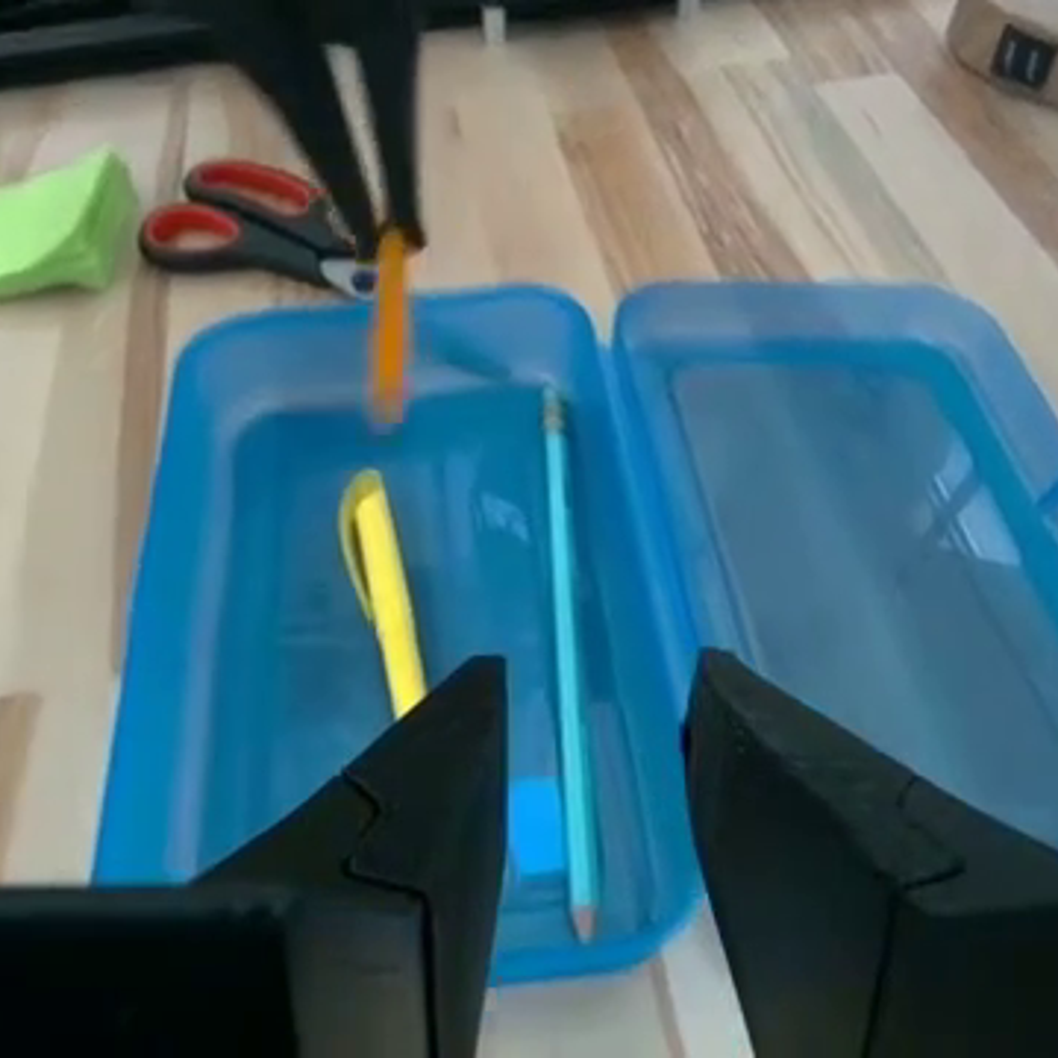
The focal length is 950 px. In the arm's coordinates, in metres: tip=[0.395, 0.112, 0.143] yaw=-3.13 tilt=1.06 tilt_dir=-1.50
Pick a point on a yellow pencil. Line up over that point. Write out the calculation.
Yellow pencil: pixel (386, 601)
Going straight down, the gripper lands at: (622, 1020)
Error right in the image ~ -0.061 m
Error up in the image ~ 0.111 m
Image right, in the arm's axes = (cos(yaw), sin(yaw)) = (cos(-3.13), sin(-3.13)) = (-1.000, -0.012)
Image up, in the arm's axes = (-sin(yaw), cos(yaw)) = (0.012, -1.000)
Move = error right * image right + error up * image up = -0.061 * (-1.000, -0.012) + 0.111 * (0.012, -1.000) = (0.062, -0.110) m
New position = tip + move = (0.395, 0.112) + (0.062, -0.110) = (0.457, 0.002) m
Length of the move = sqrt(0.062**2 + (-0.110)**2) = 0.126 m
Already lined up (within 0.02 m)? 0.126 >= 0.02, so no
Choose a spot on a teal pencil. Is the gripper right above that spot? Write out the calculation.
Teal pencil: pixel (565, 648)
Going straight down, the gripper lands at: (622, 1020)
Error right in the image ~ -0.009 m
Error up in the image ~ 0.099 m
Image right, in the arm's axes = (cos(yaw), sin(yaw)) = (cos(-3.13), sin(-3.13)) = (-1.000, -0.012)
Image up, in the arm's axes = (-sin(yaw), cos(yaw)) = (0.012, -1.000)
Move = error right * image right + error up * image up = -0.009 * (-1.000, -0.012) + 0.099 * (0.012, -1.000) = (0.010, -0.099) m
New position = tip + move = (0.395, 0.112) + (0.010, -0.099) = (0.405, 0.013) m
Length of the move = sqrt(0.010**2 + (-0.099)**2) = 0.100 m
Lined up (within 0.02 m)? 0.100 >= 0.02, so no
